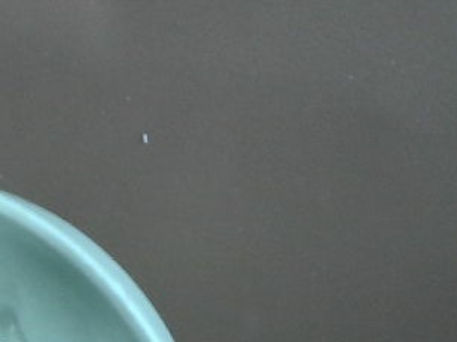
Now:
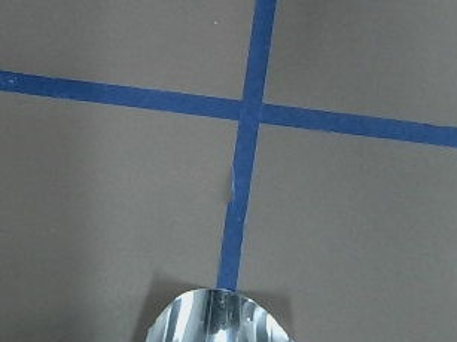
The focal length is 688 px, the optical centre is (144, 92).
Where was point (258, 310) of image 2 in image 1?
out of view
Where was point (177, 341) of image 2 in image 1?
out of view
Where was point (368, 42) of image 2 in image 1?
out of view
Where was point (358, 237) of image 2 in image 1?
out of view
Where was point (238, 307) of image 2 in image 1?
out of view
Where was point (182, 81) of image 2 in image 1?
out of view
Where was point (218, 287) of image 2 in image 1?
out of view
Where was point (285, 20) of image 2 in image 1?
out of view
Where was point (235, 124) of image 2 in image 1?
out of view
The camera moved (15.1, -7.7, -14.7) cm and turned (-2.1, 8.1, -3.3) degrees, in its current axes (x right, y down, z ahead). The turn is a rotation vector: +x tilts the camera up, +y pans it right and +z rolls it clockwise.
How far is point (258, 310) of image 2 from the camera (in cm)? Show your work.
In image 1: out of view, so can't triangulate
Depth ≈ 33.2 cm
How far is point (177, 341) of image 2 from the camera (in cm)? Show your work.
In image 1: out of view, so can't triangulate
Depth ≈ 33.0 cm
